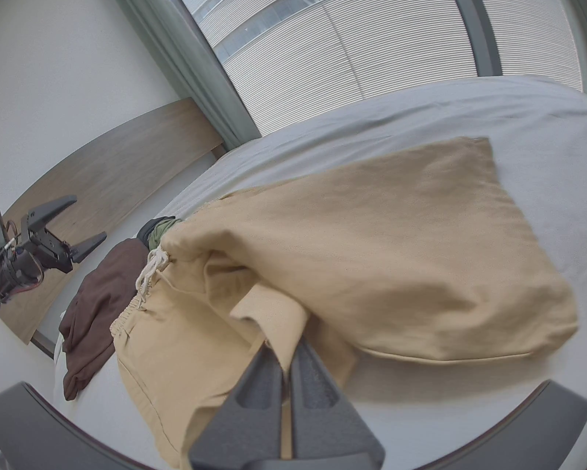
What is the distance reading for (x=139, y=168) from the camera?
28.57 inches

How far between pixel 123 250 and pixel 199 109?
3.701 ft

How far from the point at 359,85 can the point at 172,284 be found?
46.49 inches

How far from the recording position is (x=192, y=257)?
137 millimetres

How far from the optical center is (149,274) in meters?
0.230

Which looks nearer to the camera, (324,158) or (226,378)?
(226,378)

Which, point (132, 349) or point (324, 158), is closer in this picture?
point (132, 349)

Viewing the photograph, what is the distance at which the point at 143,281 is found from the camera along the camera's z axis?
237mm

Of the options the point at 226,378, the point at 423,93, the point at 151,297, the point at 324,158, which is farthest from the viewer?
the point at 423,93

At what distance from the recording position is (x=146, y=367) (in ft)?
0.473

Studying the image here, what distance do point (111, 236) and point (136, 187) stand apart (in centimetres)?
25.6

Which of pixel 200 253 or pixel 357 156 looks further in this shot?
pixel 357 156

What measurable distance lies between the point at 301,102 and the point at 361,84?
353 millimetres

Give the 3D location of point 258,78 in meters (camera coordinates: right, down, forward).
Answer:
(-0.203, -0.940, 0.936)

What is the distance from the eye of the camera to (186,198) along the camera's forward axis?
64.6 cm

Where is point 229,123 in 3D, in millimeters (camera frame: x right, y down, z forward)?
(-394, -703, 1051)

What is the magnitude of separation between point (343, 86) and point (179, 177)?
103.6 centimetres

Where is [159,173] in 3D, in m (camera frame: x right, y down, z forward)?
(-0.681, -0.316, 0.815)

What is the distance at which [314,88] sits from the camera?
2.977 ft

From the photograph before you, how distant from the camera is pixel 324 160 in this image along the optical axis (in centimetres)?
32.5

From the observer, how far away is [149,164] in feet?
2.517

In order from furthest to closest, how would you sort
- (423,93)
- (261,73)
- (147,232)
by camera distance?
(261,73), (423,93), (147,232)

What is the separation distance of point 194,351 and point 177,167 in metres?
1.048
